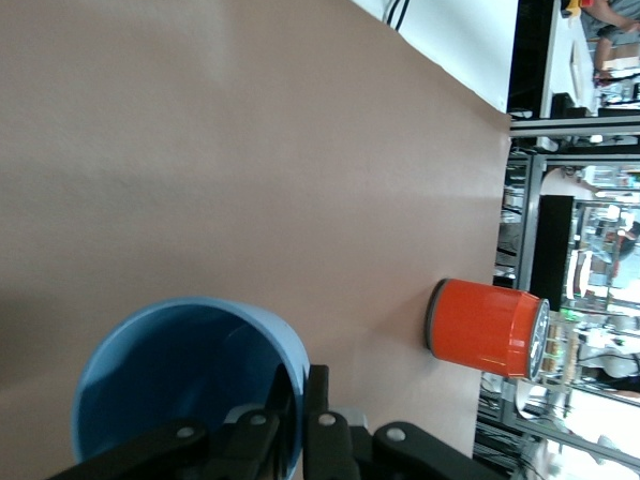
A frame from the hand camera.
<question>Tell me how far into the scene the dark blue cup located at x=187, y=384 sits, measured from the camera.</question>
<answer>19.8 centimetres</answer>
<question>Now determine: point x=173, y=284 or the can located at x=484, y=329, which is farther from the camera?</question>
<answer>the can located at x=484, y=329</answer>
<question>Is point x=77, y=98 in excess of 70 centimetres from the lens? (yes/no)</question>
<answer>no</answer>
